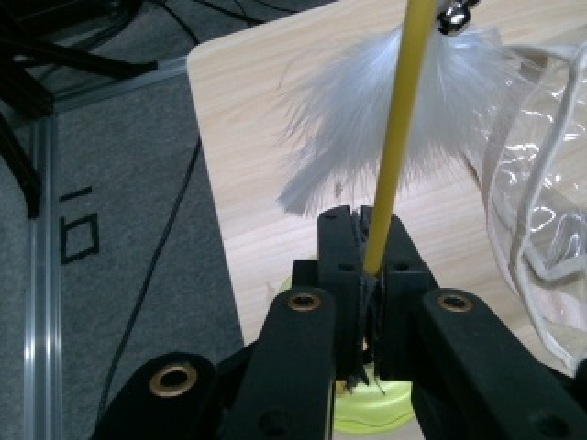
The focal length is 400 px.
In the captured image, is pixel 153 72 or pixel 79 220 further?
pixel 153 72

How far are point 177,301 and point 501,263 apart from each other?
2.902ft

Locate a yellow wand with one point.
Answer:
(397, 129)

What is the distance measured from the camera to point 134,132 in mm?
1266

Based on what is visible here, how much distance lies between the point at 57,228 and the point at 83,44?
0.684m

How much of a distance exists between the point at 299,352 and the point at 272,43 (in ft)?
1.420

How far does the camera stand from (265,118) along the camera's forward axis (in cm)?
40.3

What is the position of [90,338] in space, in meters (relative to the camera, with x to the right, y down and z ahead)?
(-0.514, 0.301, 1.046)

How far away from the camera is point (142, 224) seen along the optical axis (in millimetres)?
1143

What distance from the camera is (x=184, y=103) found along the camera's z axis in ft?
4.171

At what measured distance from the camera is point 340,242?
0.315ft

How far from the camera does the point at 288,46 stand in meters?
0.430

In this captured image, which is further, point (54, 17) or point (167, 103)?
point (54, 17)

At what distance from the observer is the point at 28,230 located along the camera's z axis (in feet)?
3.939

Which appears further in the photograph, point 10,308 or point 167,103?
point 167,103

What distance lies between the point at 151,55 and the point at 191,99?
10.11 inches

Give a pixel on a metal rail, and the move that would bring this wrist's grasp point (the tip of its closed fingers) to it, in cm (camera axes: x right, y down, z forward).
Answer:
(44,228), offset (-73.1, 1.6, 108.0)

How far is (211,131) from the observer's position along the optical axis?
409 mm

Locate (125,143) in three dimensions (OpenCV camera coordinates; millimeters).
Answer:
(-512, -233, 1256)
